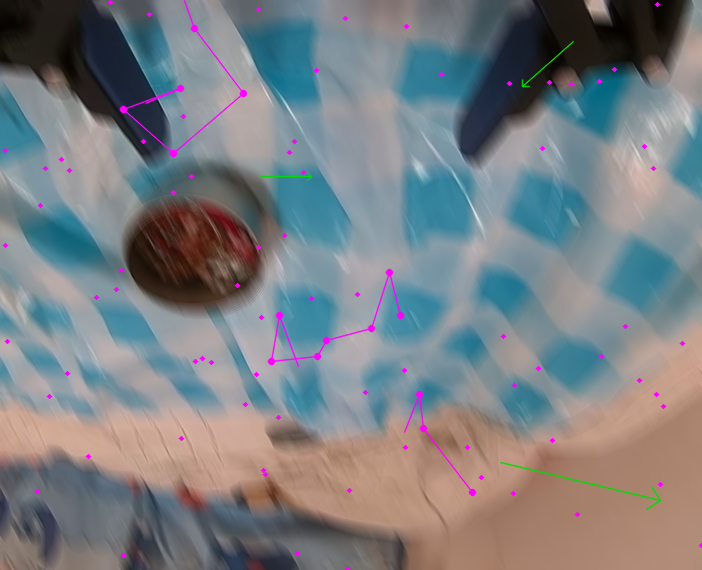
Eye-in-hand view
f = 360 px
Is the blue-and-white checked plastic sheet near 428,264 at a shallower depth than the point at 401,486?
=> yes
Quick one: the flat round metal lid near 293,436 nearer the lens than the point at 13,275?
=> no
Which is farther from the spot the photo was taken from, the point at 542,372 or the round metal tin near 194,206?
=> the point at 542,372
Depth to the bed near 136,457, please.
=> 63.8cm
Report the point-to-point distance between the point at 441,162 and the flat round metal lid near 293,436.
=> 58.0cm
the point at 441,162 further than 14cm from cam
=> yes
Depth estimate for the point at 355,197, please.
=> 22.5cm
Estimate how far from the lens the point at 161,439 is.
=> 61.9cm
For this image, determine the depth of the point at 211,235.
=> 23.1cm
